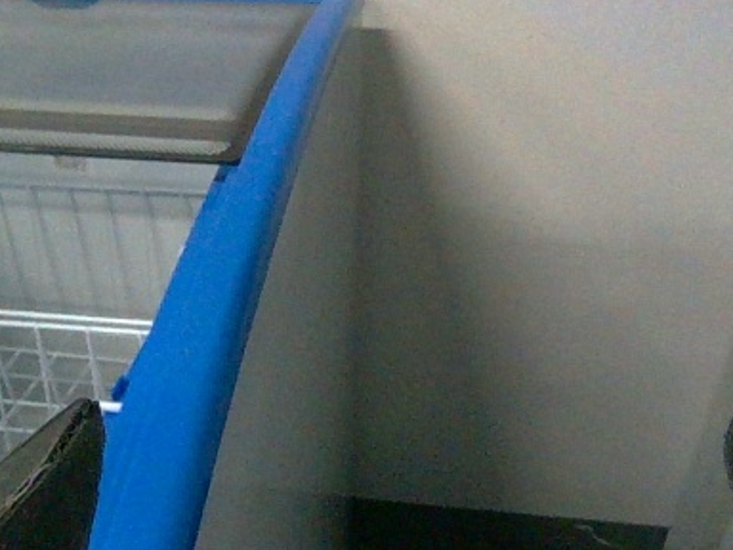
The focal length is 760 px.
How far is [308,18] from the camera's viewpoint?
0.637 meters

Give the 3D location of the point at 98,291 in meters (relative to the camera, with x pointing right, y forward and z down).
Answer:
(-0.287, 0.805, 0.017)

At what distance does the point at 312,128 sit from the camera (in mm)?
447

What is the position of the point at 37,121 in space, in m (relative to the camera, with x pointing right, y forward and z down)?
(-0.199, 0.452, -0.093)

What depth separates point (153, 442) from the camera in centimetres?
24.8

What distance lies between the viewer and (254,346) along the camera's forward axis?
322 millimetres

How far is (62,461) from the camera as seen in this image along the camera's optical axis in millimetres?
86

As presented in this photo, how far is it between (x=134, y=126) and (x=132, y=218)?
12.82 inches

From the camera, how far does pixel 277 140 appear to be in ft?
1.348

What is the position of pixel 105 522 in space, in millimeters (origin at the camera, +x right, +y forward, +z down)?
(-77, 224, 73)

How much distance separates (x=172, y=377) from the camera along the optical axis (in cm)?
27.3

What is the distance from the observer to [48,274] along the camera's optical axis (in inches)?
31.57

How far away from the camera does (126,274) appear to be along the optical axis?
2.588 feet
